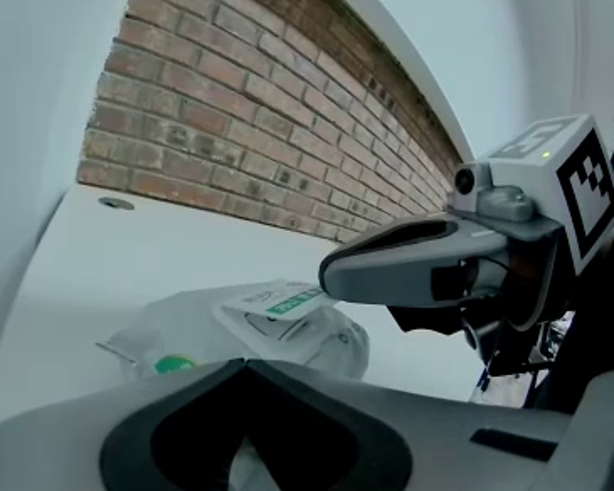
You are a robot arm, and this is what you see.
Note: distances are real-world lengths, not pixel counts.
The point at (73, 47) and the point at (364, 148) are 88.1 cm apart.
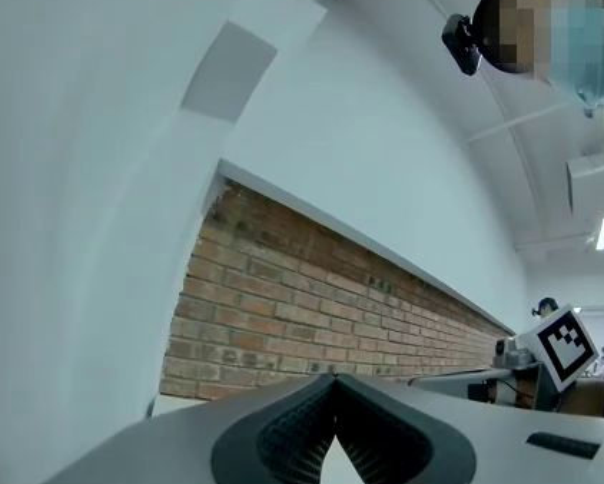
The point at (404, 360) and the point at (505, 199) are 262.9 cm apart.
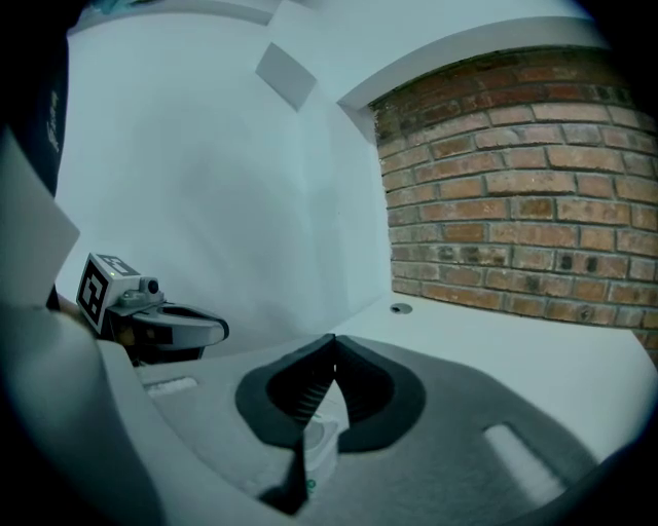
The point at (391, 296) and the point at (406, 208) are 30.4 cm apart.
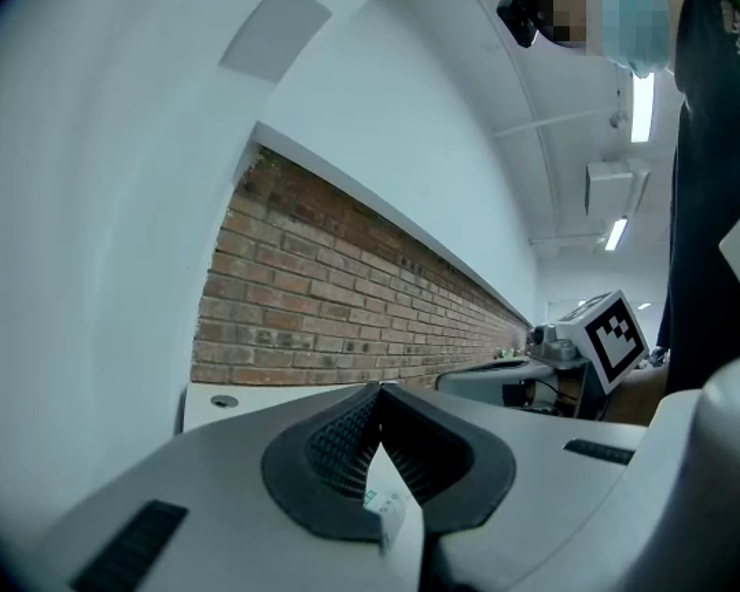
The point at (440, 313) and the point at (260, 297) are 100.1 cm apart.
